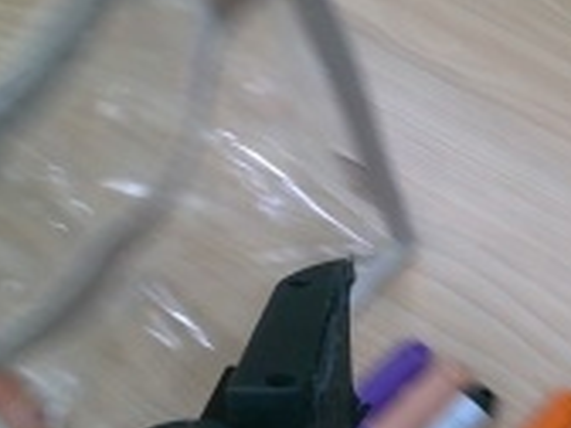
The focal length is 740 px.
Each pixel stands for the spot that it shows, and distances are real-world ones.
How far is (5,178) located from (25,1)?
128 millimetres

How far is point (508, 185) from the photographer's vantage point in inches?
13.68

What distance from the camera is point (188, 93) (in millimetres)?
418

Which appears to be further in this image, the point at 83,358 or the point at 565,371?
the point at 83,358

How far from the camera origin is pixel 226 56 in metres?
0.426

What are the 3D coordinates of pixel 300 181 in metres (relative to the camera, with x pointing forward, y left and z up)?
(0.374, -0.009, 0.016)

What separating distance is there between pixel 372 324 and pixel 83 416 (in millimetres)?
131

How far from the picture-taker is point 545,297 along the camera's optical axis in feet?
1.031

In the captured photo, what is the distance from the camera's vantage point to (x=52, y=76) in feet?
1.458

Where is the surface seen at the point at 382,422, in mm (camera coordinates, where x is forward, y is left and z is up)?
(289, -39, -84)

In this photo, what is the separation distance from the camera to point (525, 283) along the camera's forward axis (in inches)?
12.59

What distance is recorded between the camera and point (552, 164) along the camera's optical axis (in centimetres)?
34.8

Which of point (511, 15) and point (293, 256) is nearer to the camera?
point (293, 256)

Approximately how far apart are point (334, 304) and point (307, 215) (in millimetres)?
271

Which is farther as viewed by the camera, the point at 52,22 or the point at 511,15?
the point at 52,22

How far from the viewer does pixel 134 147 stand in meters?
0.406

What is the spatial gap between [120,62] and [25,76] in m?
0.054
